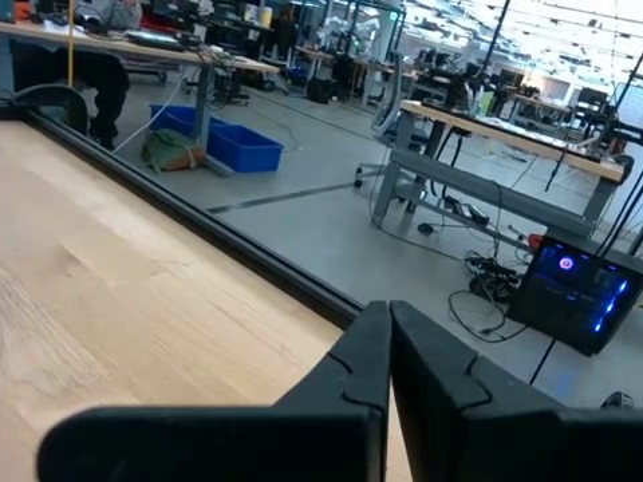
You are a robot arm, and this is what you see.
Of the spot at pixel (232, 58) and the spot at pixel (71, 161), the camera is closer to the spot at pixel (71, 161).
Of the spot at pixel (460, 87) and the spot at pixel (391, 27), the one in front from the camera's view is the spot at pixel (460, 87).
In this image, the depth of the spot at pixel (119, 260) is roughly 37 cm.
